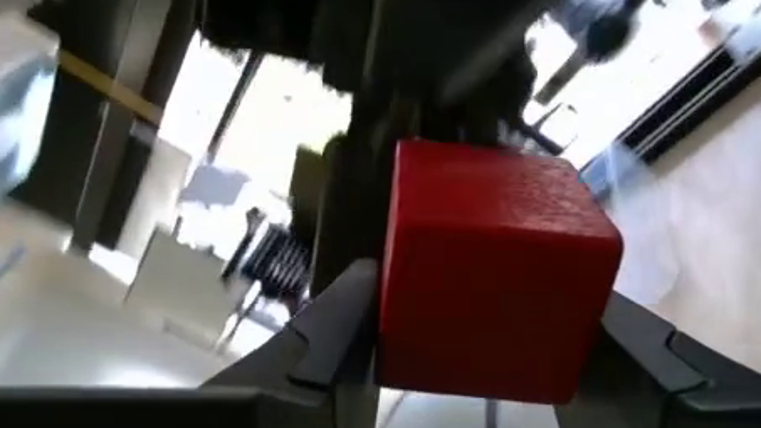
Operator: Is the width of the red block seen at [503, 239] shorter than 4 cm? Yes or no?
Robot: Yes
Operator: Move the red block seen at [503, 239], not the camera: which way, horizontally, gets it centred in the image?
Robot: left
